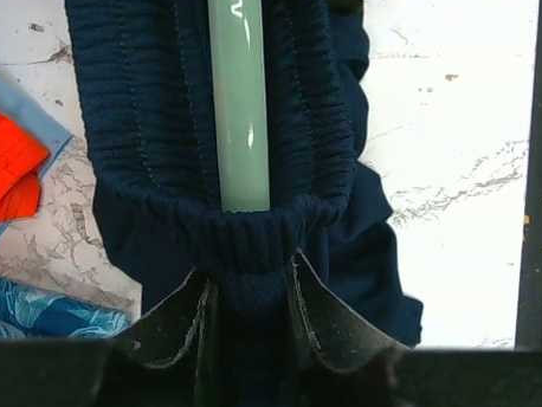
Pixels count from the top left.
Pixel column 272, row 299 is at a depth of 11.3 centimeters.
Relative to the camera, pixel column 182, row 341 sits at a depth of 7.9 centimeters.
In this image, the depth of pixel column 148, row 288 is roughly 31.8 centimeters.
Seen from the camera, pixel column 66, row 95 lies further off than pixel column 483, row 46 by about 4.6 centimeters.
